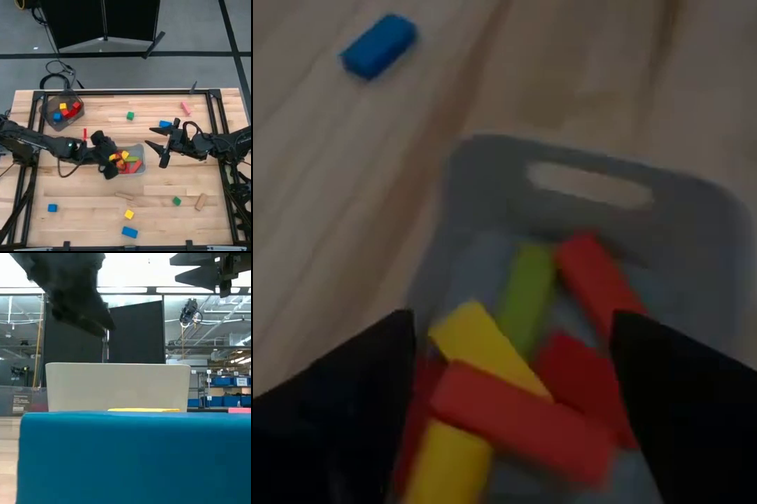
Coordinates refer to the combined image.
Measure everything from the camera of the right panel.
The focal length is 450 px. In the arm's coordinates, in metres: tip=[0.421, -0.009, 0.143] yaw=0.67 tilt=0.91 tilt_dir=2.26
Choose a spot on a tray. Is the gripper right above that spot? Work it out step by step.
Tray: at (725, 240)
Spot straight below the gripper: (507, 420)
Offset right in the image ≈ 0.096 m
Offset up in the image ≈ 0.067 m
Image right, in the arm's axes = (cos(yaw), sin(yaw)) = (cos(0.67), sin(0.67)) = (0.784, 0.621)
Image up, in the arm's axes = (-sin(yaw), cos(yaw)) = (-0.621, 0.784)
Move = offset right × image right + offset up × image up = 0.096 × (0.784, 0.621) + 0.067 × (-0.621, 0.784) = (0.034, 0.112) m
Goal = tip + move = (0.421, -0.009) + (0.034, 0.112) = (0.455, 0.103) m
Length of the move = √(0.034² + 0.112²) = 0.117 m
Lined up (within 0.02 m)? 0.117 ≥ 0.02, so no
